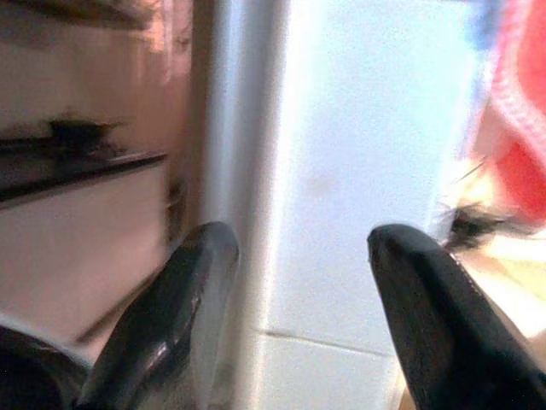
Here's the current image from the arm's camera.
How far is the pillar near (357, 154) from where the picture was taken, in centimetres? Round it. 26 centimetres
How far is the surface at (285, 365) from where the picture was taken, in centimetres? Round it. 34 centimetres
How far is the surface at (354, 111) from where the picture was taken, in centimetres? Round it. 25 centimetres
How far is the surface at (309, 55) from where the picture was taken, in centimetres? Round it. 24 centimetres
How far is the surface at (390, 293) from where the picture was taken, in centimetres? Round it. 9 centimetres
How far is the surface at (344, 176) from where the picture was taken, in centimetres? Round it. 27 centimetres
